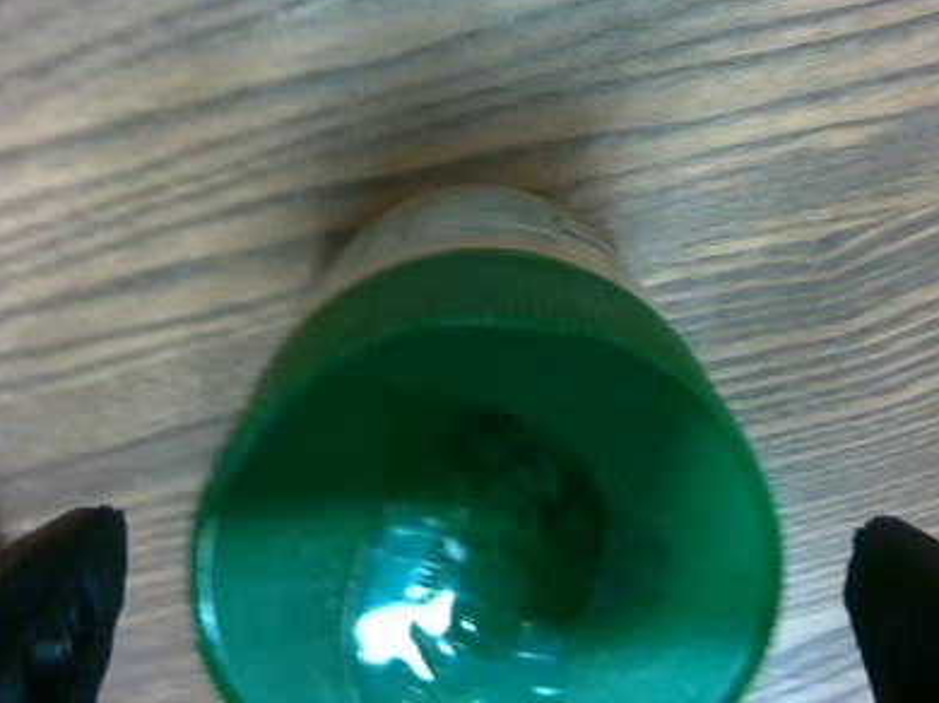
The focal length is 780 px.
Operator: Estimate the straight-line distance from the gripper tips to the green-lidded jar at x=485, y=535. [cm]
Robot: I'd put it at 1.9cm.
